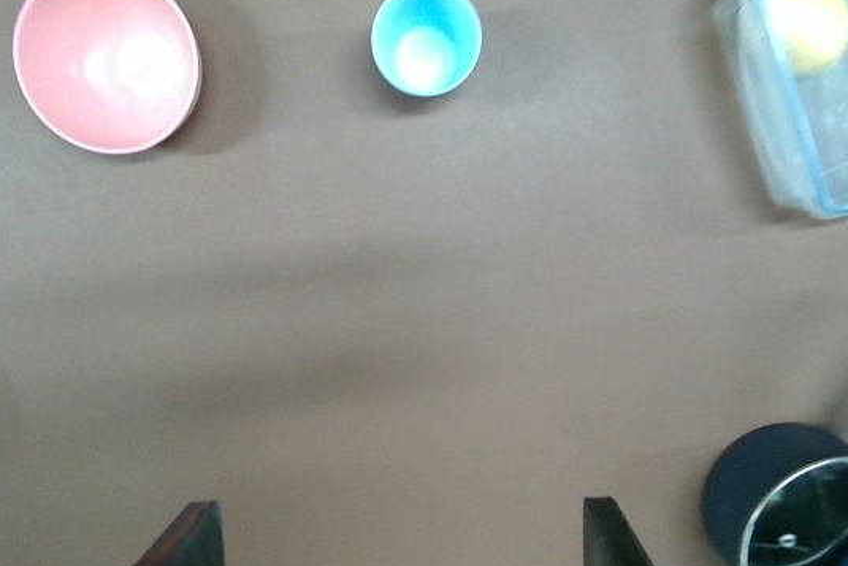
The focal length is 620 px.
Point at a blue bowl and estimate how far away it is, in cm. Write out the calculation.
Position in the image: (427, 27)
Endpoints: (371, 38), (481, 38)
Apparent size = 481 − 371 = 110 px
Real size ≈ 8.0 cm
Distance from the camera = focal length × real size / apparent size = 620 × 8.0 / 110 = 45.1 cm
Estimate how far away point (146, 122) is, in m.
0.494
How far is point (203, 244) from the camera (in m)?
0.529
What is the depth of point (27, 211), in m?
0.519
